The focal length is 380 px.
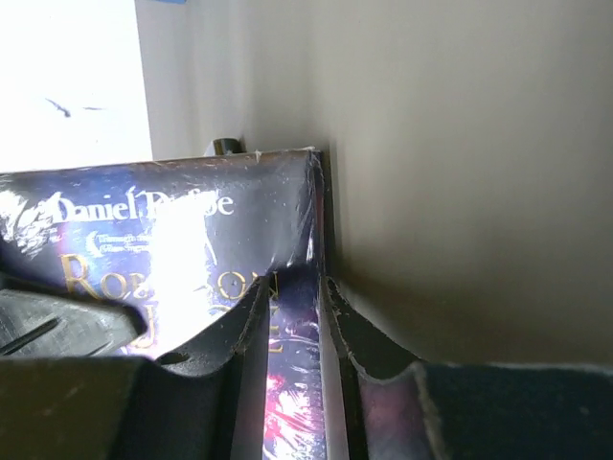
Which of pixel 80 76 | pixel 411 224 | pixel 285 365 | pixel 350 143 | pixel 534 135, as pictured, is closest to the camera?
pixel 534 135

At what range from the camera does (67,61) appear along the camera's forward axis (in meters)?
0.543

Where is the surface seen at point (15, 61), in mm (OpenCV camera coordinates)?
(-405, -239, 517)

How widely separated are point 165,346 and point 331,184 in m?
0.102

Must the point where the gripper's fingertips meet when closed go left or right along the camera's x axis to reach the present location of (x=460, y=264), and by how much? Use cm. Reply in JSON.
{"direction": "right", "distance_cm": 4.4}

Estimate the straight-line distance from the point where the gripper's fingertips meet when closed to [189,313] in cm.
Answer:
5.0

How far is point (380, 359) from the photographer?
0.073 m

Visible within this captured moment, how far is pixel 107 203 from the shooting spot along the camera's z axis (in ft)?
0.500

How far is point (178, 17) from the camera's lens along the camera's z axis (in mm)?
334

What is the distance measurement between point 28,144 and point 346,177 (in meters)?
0.598

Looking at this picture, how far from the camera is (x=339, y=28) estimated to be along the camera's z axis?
128mm

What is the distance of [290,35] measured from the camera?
0.524ft

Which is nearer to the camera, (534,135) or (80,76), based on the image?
(534,135)

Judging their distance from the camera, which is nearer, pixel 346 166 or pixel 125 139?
pixel 346 166

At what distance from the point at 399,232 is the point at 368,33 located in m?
0.063

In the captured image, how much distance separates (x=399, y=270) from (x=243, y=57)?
157 mm

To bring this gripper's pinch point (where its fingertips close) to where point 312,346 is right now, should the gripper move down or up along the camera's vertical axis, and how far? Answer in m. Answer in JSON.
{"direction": "down", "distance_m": 0.025}

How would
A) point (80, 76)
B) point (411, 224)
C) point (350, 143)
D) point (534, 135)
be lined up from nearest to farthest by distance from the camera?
point (534, 135)
point (411, 224)
point (350, 143)
point (80, 76)

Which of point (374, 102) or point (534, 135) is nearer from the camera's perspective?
point (534, 135)

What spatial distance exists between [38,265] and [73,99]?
50.1 cm

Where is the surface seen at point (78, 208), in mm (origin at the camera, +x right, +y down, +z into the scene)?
(-95, -10, 155)

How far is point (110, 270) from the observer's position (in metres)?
0.163

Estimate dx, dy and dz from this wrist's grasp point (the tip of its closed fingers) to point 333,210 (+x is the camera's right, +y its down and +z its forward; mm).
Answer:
(15, -29, 1)

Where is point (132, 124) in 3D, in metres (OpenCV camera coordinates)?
(-0.280, -0.176, 0.601)

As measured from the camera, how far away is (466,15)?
8.5cm

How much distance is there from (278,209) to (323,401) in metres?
0.079

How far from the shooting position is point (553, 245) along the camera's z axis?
0.076m
